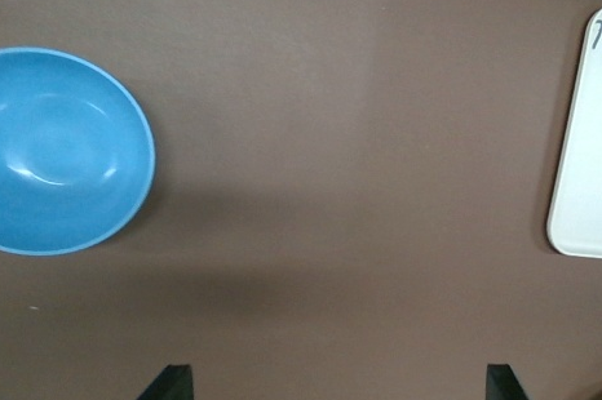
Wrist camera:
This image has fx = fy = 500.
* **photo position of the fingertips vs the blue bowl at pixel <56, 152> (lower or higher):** Lower.
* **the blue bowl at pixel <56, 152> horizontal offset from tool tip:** Left: 21.7 cm.
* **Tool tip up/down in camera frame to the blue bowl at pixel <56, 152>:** Up.
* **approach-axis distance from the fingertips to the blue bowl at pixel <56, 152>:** 19.8 cm.
